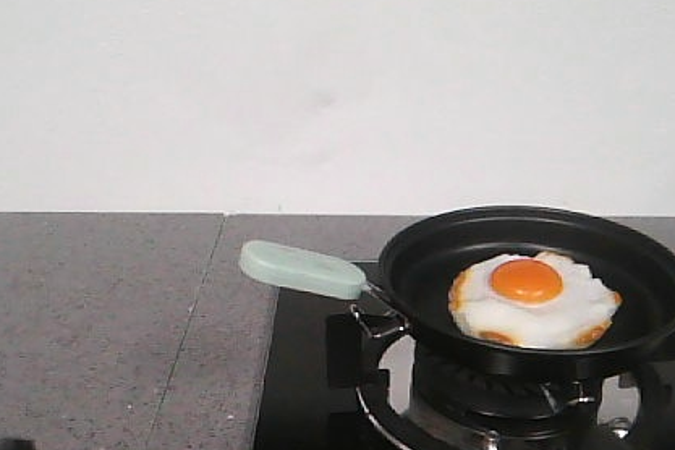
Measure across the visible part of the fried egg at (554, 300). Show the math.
Actual span ≈ 9.3 cm
Edges: (449, 300), (620, 300)
Span in pixels = 620 - 449 = 171 px
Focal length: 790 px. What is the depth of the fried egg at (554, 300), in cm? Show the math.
Distance from the camera = focal length · actual span / span in pixels = 790 · 9.3 / 171 = 43.0 cm
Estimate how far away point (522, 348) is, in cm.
36.7
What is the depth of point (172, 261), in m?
0.64
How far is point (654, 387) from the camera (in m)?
0.47
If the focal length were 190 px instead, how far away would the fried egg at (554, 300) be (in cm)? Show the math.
Distance from the camera = focal length · actual span / span in pixels = 190 · 9.3 / 171 = 10.3 cm
